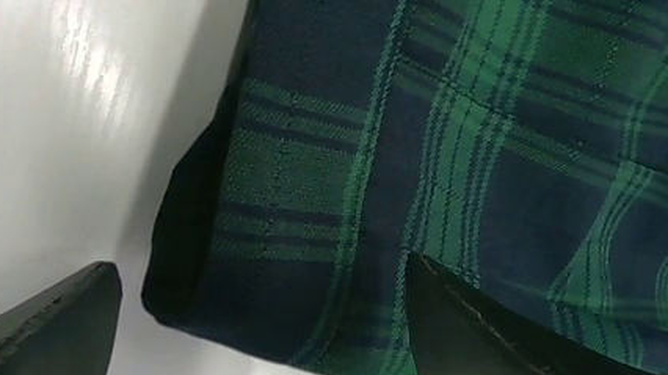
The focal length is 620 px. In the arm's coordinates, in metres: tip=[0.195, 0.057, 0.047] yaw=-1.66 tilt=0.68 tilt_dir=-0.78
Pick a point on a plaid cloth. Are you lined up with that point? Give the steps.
Plaid cloth: at (510, 77)
Where the gripper would land if lowered vertically: (253, 266)
Error right in the picture ≈ 0.095 m
Error up in the picture ≈ 0.035 m
Picture right, in the arm's axes = (cos(yaw), sin(yaw)) = (cos(-1.66), sin(-1.66)) = (-0.089, -0.996)
Picture up, in the arm's axes = (-sin(yaw), cos(yaw)) = (0.996, -0.089)
Move = error right × picture right + error up × picture up = 0.095 × (-0.089, -0.996) + 0.035 × (0.996, -0.089) = (0.026, -0.098) m
Goal = tip + move = (0.195, 0.057) + (0.026, -0.098) = (0.221, -0.041) m
Length of the move = √(0.026² + (-0.098)²) = 0.101 m
Lined up (within 0.02 m)? 0.101 ≥ 0.02, so no
